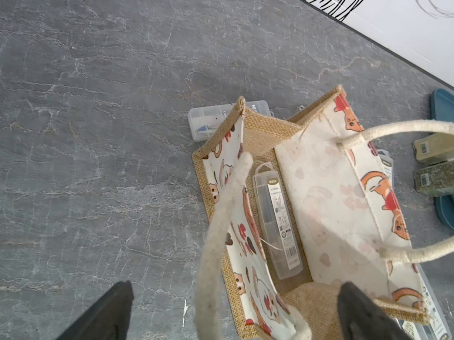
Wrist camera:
the canvas bag at 342,202 lateral offset = 5.0 in to the right
axial distance tip to the canvas bag at 342,202 = 6.9 in
